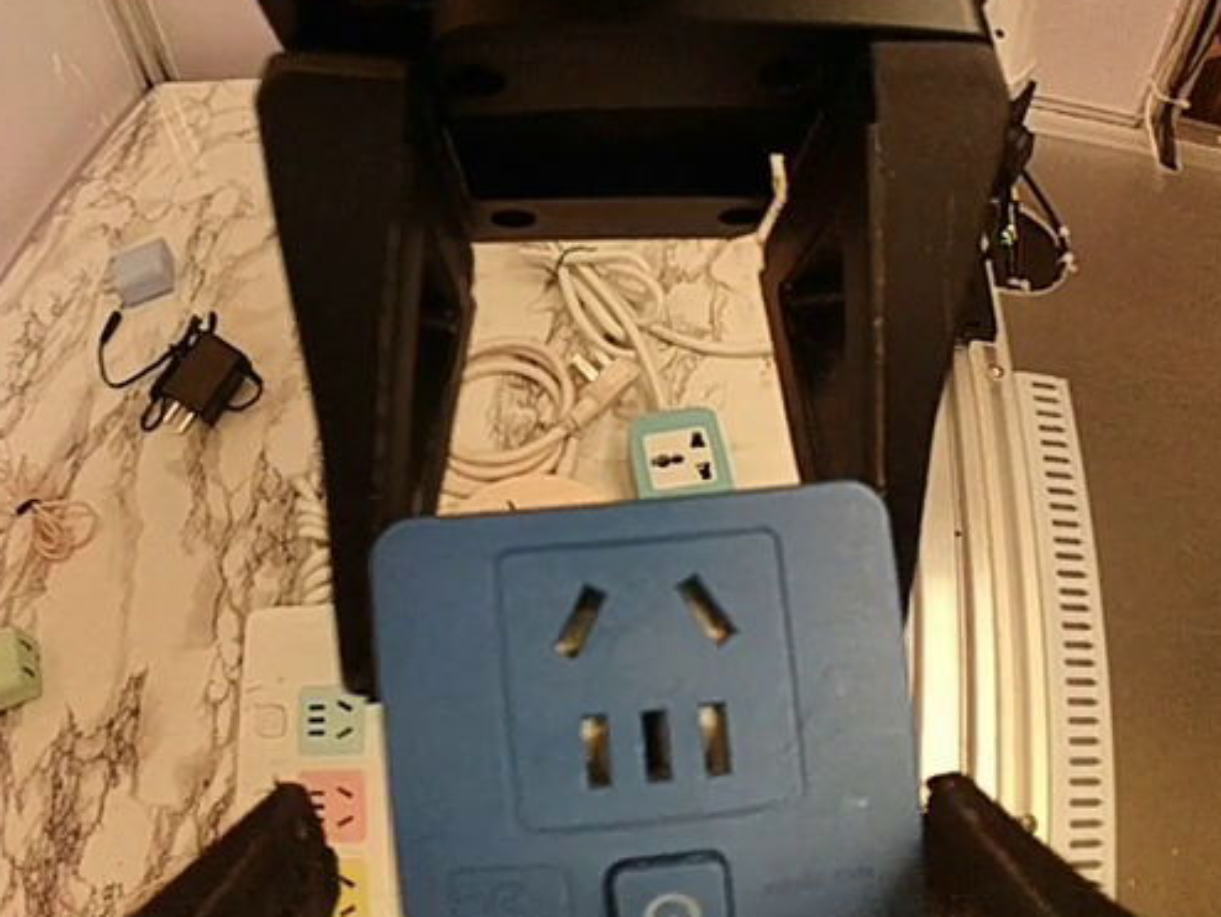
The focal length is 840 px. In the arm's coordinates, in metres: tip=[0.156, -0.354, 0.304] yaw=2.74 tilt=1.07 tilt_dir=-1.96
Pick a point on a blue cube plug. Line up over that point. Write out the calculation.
Blue cube plug: at (651, 703)
Where the gripper would land: (621, 831)
Offset right in the picture ≈ 0.004 m
Offset up in the picture ≈ 0.011 m
Picture right, in the arm's axes = (cos(yaw), sin(yaw)) = (cos(2.74), sin(2.74)) = (-0.920, 0.391)
Picture up, in the arm's axes = (-sin(yaw), cos(yaw)) = (-0.391, -0.920)
Move = offset right · picture right + offset up · picture up = 0.004 · (-0.920, 0.391) + 0.011 · (-0.391, -0.920) = (-0.008, -0.009) m
New position = tip + move = (0.156, -0.354) + (-0.008, -0.009) = (0.148, -0.363) m
Length of the move = √((-0.008)² + (-0.009)²) = 0.012 m
Lined up before moving (within 0.02 m)? 0.012 < 0.02, so yes
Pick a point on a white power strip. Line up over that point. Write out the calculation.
White power strip: at (310, 732)
Where the gripper would land: (621, 831)
Offset right in the picture ≈ -0.153 m
Offset up in the picture ≈ 0.073 m
Picture right, in the arm's axes = (cos(yaw), sin(yaw)) = (cos(2.74), sin(2.74)) = (-0.920, 0.391)
Picture up, in the arm's axes = (-sin(yaw), cos(yaw)) = (-0.391, -0.920)
Move = offset right · picture right + offset up · picture up = -0.153 · (-0.920, 0.391) + 0.073 · (-0.391, -0.920) = (0.112, -0.127) m
New position = tip + move = (0.156, -0.354) + (0.112, -0.127) = (0.268, -0.481) m
Length of the move = √(0.112² + (-0.127)²) = 0.169 m
Lined up before moving (within 0.02 m)? 0.169 ≥ 0.02, so no
